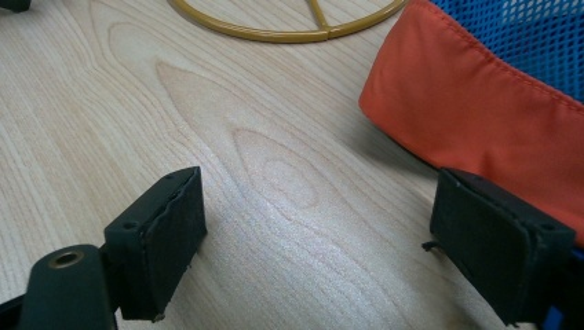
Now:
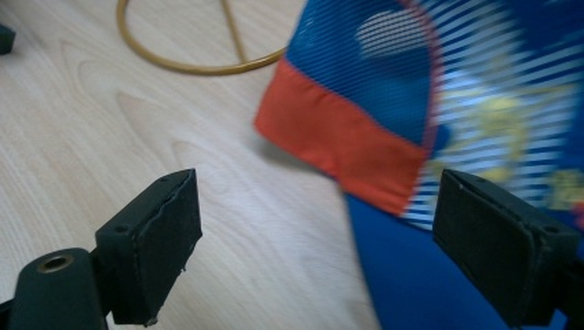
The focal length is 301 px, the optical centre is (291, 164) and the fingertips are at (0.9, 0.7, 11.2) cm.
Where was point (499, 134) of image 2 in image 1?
out of view
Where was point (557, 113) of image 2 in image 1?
out of view
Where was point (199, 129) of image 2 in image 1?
[267, 114]
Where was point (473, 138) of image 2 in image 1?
out of view
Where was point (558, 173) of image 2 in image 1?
out of view
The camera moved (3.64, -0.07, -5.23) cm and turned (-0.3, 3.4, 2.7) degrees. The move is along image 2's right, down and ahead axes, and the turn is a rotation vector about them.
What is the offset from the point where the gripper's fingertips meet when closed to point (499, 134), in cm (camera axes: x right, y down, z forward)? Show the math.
Same point in image 1: out of view, so can't triangulate
Estimated depth ≈ 10.7 cm
Right of the camera = (x - centre x) × depth / focal length = (499 - 291) × 10.7 / 301 = 7.4 cm
Down from the camera = (y - centre y) × depth / focal length = (134 - 164) × 10.7 / 301 = -1.1 cm
From the fingertips = (right, down, depth) - fingertips = (7.4, -1.1, 10.7) - (0.9, 0.7, 11.2) = (6.5, -1.8, -0.5) cm
Between the fingers? no
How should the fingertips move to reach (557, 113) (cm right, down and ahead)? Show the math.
Same point in image 1: out of view, so can't triangulate
Estimated depth ≈ 9.6 cm
Right of the camera ≈ 8.6 cm
Down from the camera ≈ -1.7 cm
From the fingertips = (right, down, depth) - fingertips = (8.6, -1.7, 9.6) - (0.9, 0.7, 11.2) = (7.7, -2.4, -1.6) cm
Between the fingers? no
